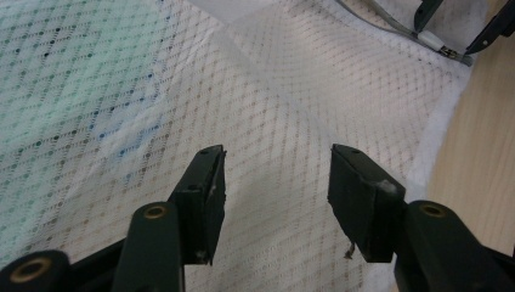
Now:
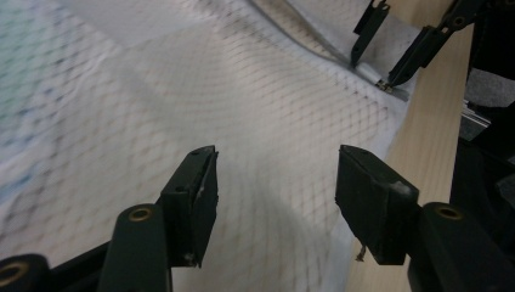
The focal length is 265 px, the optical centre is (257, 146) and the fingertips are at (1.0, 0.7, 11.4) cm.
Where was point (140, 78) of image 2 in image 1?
[238, 49]
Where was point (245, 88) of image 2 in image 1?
[318, 57]
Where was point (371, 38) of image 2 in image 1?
[437, 4]
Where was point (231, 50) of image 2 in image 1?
[300, 26]
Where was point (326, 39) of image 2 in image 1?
[387, 12]
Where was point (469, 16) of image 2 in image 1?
out of view
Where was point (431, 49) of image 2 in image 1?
[512, 17]
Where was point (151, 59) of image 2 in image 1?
[244, 33]
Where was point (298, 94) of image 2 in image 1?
[365, 62]
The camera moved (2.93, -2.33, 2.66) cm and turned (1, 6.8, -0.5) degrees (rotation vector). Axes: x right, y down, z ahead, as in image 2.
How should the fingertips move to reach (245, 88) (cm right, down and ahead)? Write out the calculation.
Match in image 1: (318, 57)
Lens distortion: small
Without the rotation = (318, 57) rotated by (-1, -6.8, 0.5) degrees = (286, 64)
Parallax in x = 286 − 245 = 41 px
Pixels from centre = 286 − 257 = 29 px
Depth = (focal length × move right − pixels from centre × move ahead) ÷ parallax = (265 × 2.93 − 29 × 2.66) ÷ 41 = (776.45 − 77.14) ÷ 41 = 699.31 ÷ 41 = 17.1 cm
Right of the camera = (x − centre x) × depth ÷ focal length = (245 − 257) × 17.1 ÷ 265 = -0.8 cm
Down from the camera = (y − centre y) × depth ÷ focal length = (88 − 146) × 17.1 ÷ 265 = -3.7 cm
From the fingertips = (right, down, depth) − fingertips = (-0.8, -3.7, 17.1) − (1.0, 0.7, 11.4) = (-1.8, -4.4, 5.7) cm
Between the fingers? no
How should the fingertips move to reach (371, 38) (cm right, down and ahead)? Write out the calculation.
Match in image 1: (437, 4)
Lens distortion: small, but the point shifts too little to triangulate reliably
Depth by eye ≈ 17.8 cm
Right of the camera = (x − centre x) × depth ÷ focal length = (371 − 257) × 17.8 ÷ 265 = 7.7 cm
Down from the camera = (y − centre y) × depth ÷ focal length = (38 − 146) × 17.8 ÷ 265 = -7.3 cm
From the fingertips = (right, down, depth) − fingertips = (7.7, -7.3, 17.8) − (1.0, 0.7, 11.4) = (6.7, -8.0, 6.4) cm
Between the fingers? no
